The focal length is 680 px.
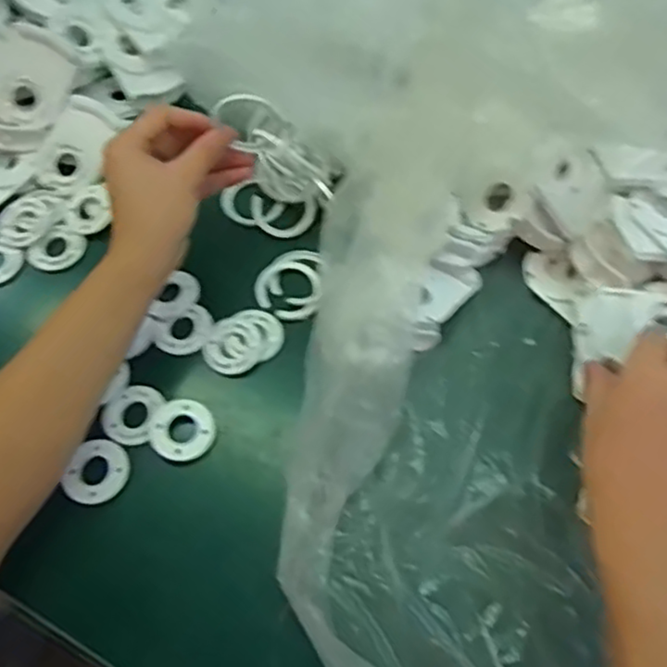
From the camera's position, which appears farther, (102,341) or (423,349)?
(423,349)

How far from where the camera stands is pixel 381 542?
0.448m

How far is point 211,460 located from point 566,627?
0.854 ft

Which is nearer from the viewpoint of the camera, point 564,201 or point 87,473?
point 87,473

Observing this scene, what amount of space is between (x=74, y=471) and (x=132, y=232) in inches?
6.72

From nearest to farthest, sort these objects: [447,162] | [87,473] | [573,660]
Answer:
[573,660] → [87,473] → [447,162]

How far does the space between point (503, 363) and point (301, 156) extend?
9.38 inches

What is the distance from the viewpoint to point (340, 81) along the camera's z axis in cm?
56.7

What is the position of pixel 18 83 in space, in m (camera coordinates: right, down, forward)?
(-0.273, -0.216, 0.584)

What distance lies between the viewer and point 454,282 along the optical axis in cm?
52.6

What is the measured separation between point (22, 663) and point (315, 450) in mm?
884

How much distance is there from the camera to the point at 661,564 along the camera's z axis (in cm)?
37.6

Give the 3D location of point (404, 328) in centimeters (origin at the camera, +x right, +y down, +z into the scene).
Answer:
(5.1, -0.4, 48.3)

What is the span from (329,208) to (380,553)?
249 mm

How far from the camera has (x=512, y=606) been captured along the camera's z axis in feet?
1.430

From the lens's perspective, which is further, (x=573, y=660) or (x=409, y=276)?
(x=409, y=276)

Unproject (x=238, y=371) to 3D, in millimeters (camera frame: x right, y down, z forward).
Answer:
(-72, 29, 510)

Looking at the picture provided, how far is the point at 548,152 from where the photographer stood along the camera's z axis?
532 millimetres

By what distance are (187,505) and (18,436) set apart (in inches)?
4.78

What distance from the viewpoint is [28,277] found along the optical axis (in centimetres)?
55.1

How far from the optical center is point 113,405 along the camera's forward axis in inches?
19.39

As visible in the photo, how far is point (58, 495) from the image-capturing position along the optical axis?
1.502ft

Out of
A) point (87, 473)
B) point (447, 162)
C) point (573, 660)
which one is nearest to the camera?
point (573, 660)
